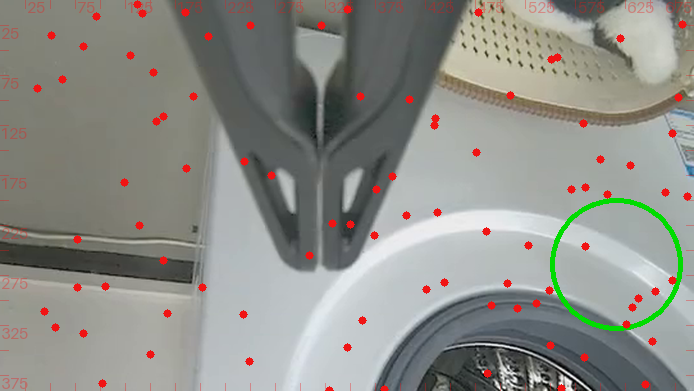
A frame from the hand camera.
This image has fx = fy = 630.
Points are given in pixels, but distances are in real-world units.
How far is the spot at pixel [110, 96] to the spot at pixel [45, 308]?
That's roughly 38.7 cm.
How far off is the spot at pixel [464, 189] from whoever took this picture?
It's 60.5 cm away.
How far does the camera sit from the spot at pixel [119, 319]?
Its depth is about 98.6 cm.
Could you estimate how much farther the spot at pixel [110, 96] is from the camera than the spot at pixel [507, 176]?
Around 16.0 cm, I think.
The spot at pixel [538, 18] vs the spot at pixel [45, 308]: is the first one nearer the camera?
Yep
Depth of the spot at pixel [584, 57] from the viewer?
It's about 66.1 cm away.
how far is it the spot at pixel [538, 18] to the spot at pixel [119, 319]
Estimated: 75.8 cm.
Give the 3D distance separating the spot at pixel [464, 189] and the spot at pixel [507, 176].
5.7 cm or so.
